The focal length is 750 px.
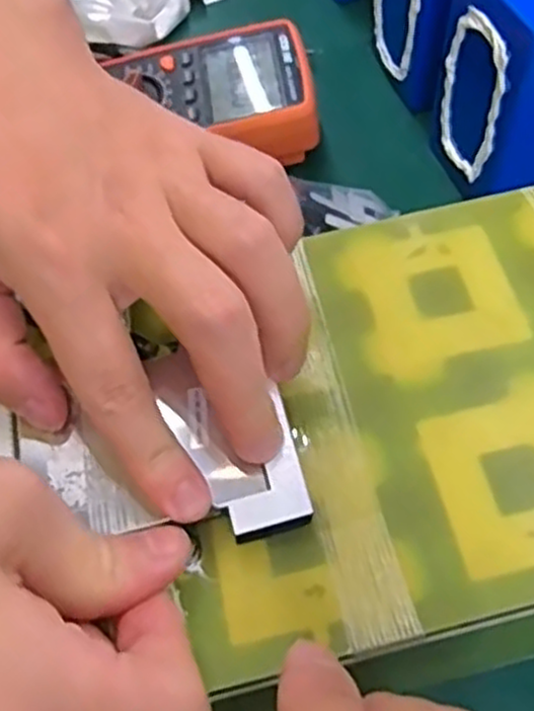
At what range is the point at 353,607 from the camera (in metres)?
0.219

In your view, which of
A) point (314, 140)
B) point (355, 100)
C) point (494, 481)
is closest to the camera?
point (494, 481)

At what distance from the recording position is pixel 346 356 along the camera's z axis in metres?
0.254

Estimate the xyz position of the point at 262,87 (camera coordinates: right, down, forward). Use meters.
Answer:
(-0.003, -0.166, 0.450)

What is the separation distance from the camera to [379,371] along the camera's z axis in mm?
252

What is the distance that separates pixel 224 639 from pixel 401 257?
0.460ft

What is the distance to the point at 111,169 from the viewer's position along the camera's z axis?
8.49 inches

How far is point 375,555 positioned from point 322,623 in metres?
0.024

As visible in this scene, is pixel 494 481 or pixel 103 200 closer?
pixel 103 200

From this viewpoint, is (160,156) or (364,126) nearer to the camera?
(160,156)

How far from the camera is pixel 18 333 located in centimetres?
22.6

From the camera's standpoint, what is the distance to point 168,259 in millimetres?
204

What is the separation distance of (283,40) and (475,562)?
352 millimetres

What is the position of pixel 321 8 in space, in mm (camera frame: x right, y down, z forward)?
(41, -262, 544)

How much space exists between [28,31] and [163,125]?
5.2 centimetres

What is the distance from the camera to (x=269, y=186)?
8.93 inches

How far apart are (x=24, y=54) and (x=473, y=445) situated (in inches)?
7.30

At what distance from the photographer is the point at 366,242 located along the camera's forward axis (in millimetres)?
276

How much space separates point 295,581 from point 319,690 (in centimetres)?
5.2

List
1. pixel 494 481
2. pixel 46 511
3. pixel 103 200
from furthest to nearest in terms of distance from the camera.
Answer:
1. pixel 494 481
2. pixel 103 200
3. pixel 46 511

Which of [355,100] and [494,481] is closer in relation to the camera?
[494,481]

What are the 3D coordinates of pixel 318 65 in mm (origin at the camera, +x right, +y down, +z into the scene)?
(37, -206, 516)

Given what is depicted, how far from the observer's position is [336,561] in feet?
0.739
